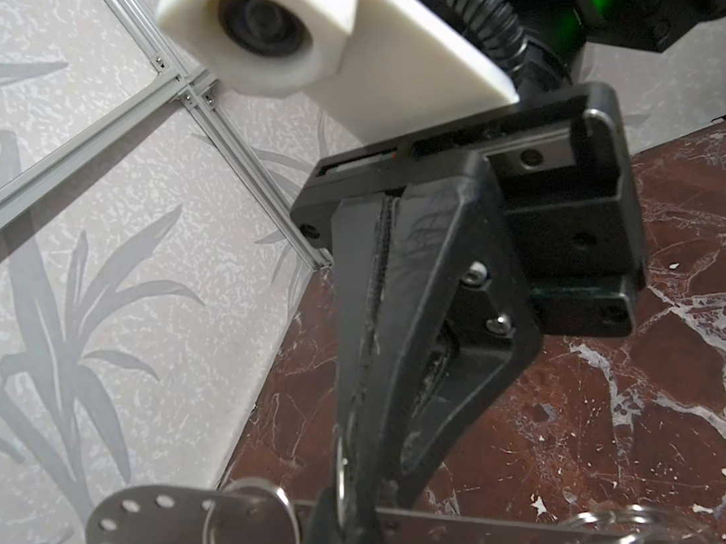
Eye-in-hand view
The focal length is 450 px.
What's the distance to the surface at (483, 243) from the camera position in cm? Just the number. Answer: 11.7
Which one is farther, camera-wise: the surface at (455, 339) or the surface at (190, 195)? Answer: surface at (190, 195)
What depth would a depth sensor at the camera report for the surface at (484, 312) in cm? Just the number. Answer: 12.9
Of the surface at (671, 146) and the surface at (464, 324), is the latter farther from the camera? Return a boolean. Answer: false
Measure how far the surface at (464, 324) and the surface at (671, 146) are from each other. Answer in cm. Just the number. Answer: 54.7
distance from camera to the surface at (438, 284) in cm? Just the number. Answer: 10.9
